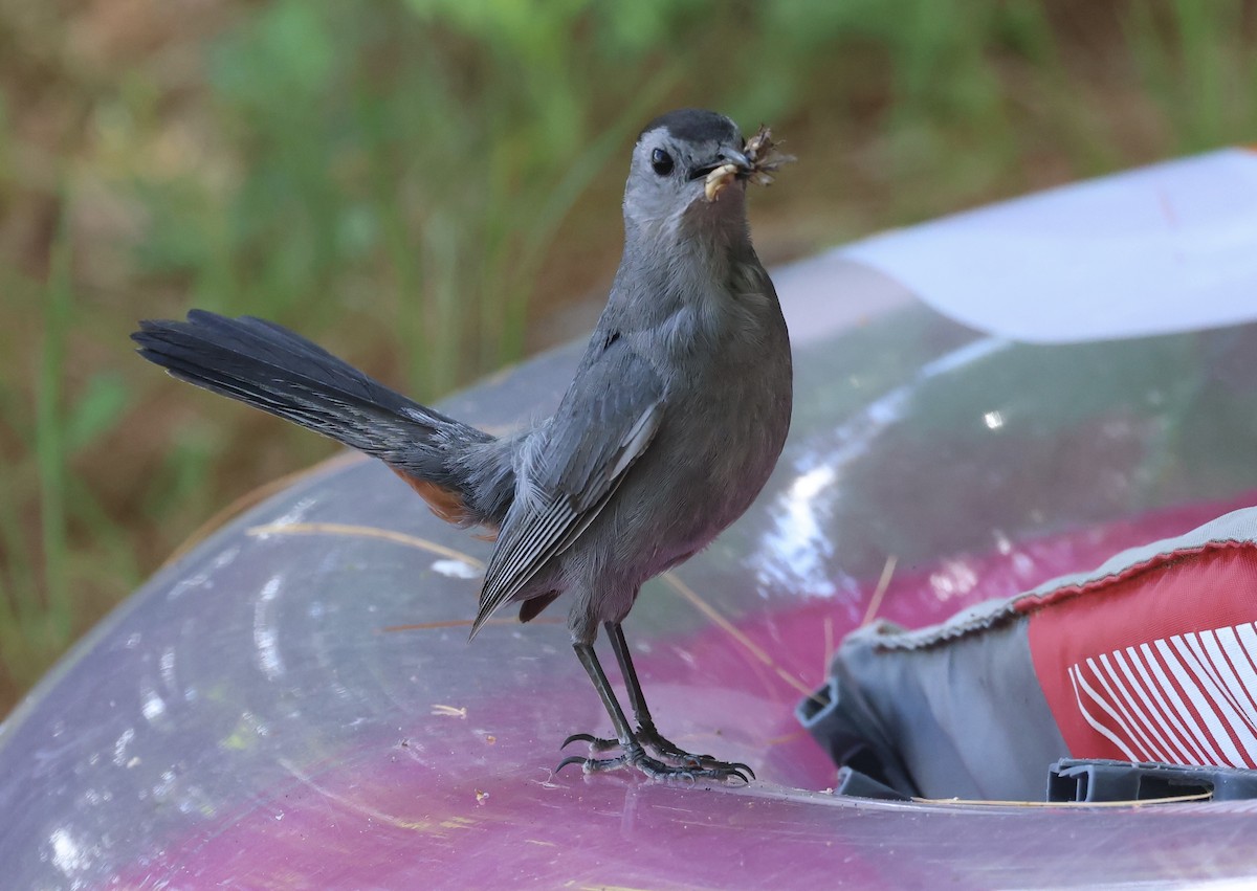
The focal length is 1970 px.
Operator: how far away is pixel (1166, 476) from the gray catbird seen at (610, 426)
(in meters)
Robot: 0.210
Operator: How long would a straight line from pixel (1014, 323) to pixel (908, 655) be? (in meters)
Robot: 0.141
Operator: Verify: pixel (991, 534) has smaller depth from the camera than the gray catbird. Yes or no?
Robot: No.
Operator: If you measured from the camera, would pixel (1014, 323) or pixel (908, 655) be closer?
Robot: pixel (908, 655)
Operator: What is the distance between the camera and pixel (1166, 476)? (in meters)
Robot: 0.579
